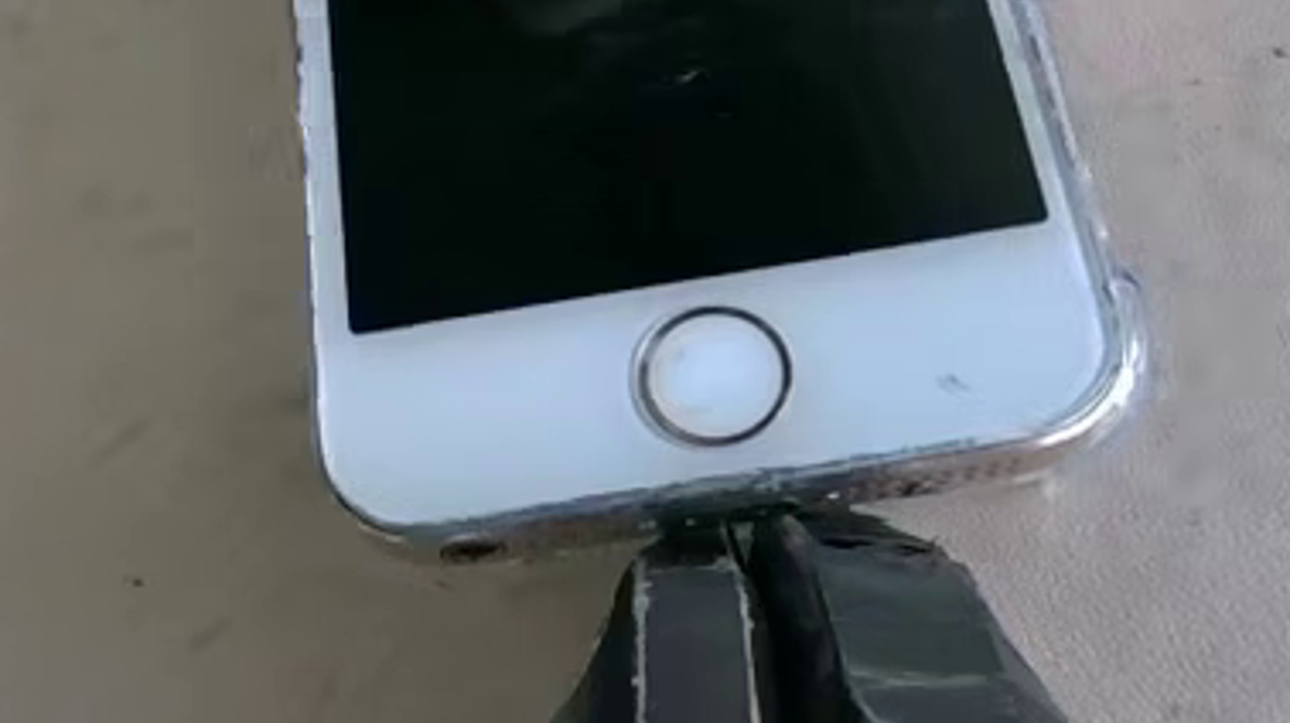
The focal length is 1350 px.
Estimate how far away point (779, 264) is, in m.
0.101
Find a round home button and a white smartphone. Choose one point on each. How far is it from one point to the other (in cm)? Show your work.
Round home button: at (711, 366), depth ≈ 9.9 cm
White smartphone: at (694, 196), depth ≈ 10.3 cm
Gap across the image ≈ 1.3 cm
Depth gap = 10.3 - 9.9 = 0.4 cm
Straight-line distance = sqrt(gap across the image^2 + depth gap^2) = sqrt(1.3^2 + 0.4^2) = 1.4 cm
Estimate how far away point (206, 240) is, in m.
0.123
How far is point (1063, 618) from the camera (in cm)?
10.3
